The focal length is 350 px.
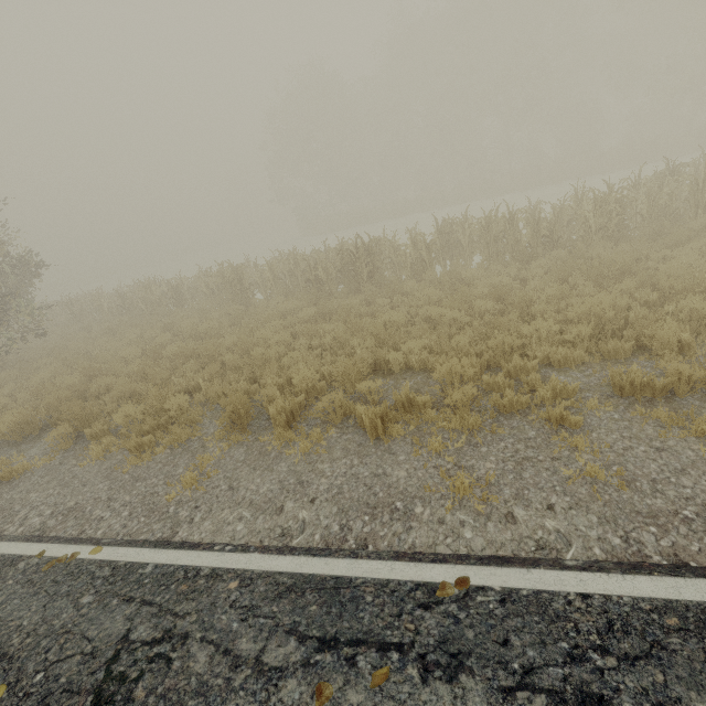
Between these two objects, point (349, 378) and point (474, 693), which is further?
point (349, 378)

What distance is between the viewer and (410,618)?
2656mm

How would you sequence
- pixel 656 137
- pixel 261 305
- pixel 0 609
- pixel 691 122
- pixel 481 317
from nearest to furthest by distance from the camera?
pixel 0 609 < pixel 481 317 < pixel 261 305 < pixel 656 137 < pixel 691 122

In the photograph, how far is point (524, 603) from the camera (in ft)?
8.43

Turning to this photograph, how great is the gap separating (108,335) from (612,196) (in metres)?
18.3

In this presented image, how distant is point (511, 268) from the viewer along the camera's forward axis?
9.39 m

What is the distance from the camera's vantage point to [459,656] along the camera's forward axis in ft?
7.76

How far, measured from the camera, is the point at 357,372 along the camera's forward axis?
6.20 metres

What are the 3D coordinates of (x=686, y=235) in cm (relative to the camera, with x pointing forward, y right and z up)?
(833, 787, 277)

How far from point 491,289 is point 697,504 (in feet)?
21.3

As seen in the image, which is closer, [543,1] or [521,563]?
[521,563]

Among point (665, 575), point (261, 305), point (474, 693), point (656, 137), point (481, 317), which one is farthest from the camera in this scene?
point (656, 137)

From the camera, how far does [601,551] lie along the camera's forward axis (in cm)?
288

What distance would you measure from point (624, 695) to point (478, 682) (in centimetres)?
80

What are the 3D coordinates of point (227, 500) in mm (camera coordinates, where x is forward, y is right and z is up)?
(4551, -1614, -1899)

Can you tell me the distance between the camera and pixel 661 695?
1987mm

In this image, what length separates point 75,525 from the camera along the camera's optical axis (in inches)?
188

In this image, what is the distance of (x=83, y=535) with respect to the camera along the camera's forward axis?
4.54 metres

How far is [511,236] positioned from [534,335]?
569 cm

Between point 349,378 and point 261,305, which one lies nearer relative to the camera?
point 349,378

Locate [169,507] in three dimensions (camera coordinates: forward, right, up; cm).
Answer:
(468, -243, -205)

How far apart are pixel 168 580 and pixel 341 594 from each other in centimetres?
182
